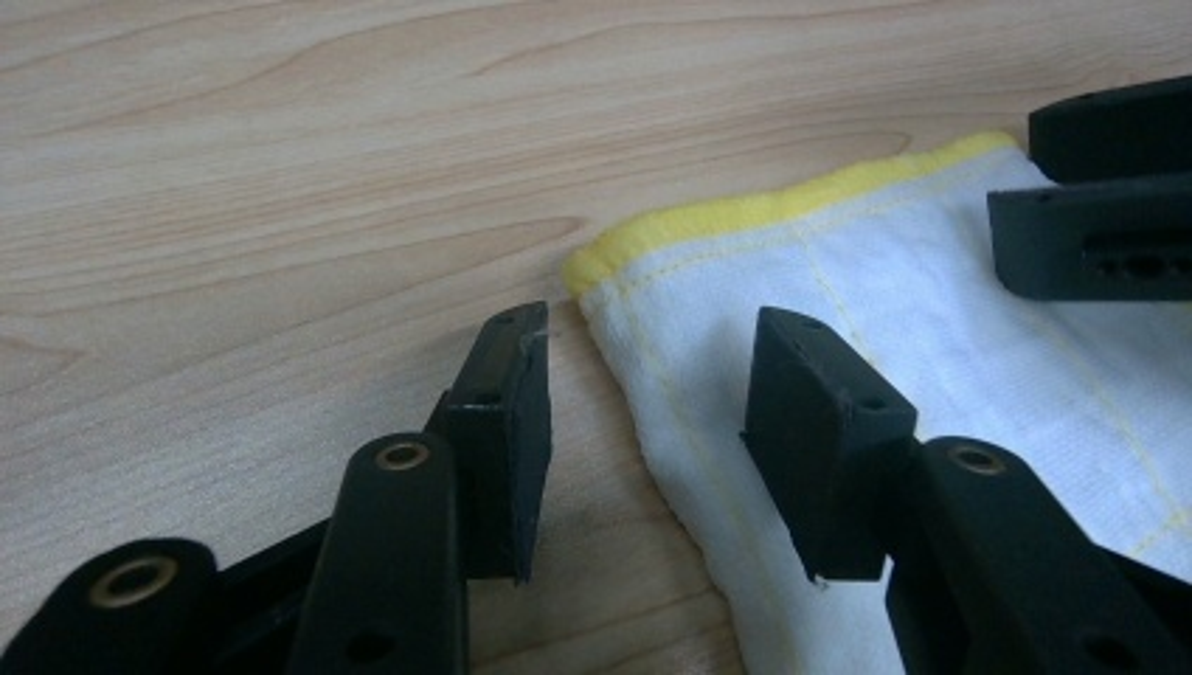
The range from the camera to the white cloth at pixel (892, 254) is 0.138 m.
